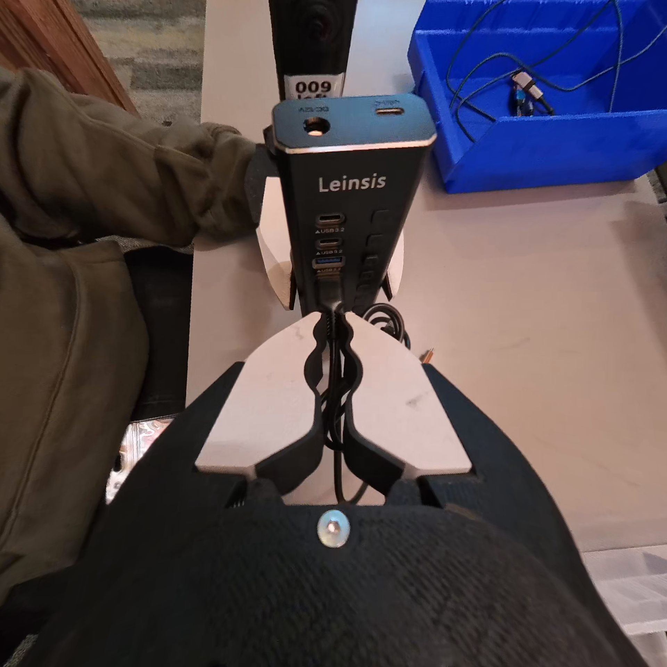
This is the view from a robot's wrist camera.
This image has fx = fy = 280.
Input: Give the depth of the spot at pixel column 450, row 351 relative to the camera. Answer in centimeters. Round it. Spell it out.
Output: twenty-nine centimetres
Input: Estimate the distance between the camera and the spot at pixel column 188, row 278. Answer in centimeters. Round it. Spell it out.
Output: thirty-five centimetres
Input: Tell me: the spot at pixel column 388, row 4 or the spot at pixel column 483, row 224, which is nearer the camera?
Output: the spot at pixel column 483, row 224
